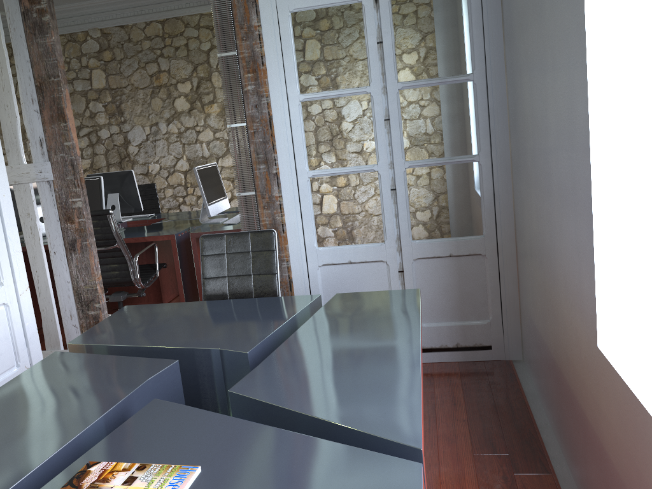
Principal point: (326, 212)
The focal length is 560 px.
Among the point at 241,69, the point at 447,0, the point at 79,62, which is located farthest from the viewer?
the point at 79,62

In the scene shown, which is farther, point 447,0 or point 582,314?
point 447,0

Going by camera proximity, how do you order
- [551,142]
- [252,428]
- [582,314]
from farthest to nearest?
[551,142]
[582,314]
[252,428]

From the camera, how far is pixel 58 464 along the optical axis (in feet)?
4.88

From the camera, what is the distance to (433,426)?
2.61m

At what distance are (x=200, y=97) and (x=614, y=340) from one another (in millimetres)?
5395

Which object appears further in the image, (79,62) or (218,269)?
(79,62)

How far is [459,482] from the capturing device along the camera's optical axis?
220 centimetres

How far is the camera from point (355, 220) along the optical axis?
3233 millimetres

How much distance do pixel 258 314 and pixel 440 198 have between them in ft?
4.19

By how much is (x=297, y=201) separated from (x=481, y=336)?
4.28 ft

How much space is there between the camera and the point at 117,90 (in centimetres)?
644

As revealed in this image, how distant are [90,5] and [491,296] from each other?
5.28 metres

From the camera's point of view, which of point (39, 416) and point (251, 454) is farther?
point (39, 416)

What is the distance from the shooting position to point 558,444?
7.88 ft

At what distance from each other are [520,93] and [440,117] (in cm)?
53

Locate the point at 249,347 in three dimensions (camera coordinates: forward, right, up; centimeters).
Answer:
(206, -28, -49)

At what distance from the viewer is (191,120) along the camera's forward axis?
20.8 ft

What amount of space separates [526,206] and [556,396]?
2.86ft

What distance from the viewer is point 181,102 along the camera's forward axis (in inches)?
249

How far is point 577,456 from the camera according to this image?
2071mm

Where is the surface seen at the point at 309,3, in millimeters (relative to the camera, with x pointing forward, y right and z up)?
(3058, -92, 1136)

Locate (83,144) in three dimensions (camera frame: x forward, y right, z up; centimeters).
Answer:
(661, -284, 80)
